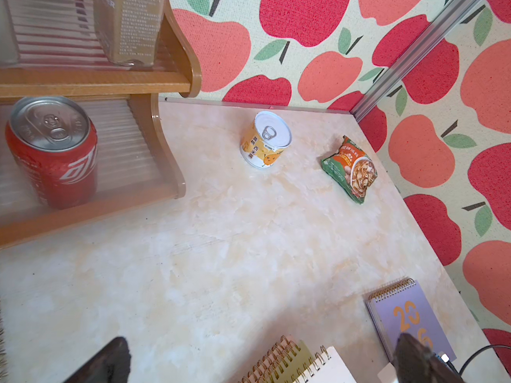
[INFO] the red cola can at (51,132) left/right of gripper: Left.
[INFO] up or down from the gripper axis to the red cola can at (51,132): Up.
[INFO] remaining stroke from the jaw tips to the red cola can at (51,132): 15.1 cm.
